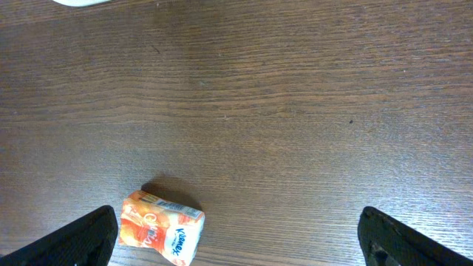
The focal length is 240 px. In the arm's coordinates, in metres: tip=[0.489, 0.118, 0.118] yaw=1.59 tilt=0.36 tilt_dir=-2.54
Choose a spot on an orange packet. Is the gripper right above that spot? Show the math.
Orange packet: at (161, 224)
Spot straight below the gripper: (262, 153)
Gap right in the image ≈ -0.087 m
Gap up in the image ≈ -0.064 m
Image right, in the arm's axes = (cos(yaw), sin(yaw)) = (cos(1.59), sin(1.59)) = (-0.019, 1.000)
Image up, in the arm's axes = (-sin(yaw), cos(yaw)) = (-1.000, -0.019)
Move = gap right × image right + gap up × image up = -0.087 × (-0.019, 1.000) + (-0.064) × (-1.000, -0.019) = (0.066, -0.086) m
New position = tip + move = (0.489, 0.118) + (0.066, -0.086) = (0.555, 0.032) m
Distance to move = √(0.066² + (-0.086)²) = 0.108 m
Lined up (within 0.02 m)? 0.108 ≥ 0.02, so no
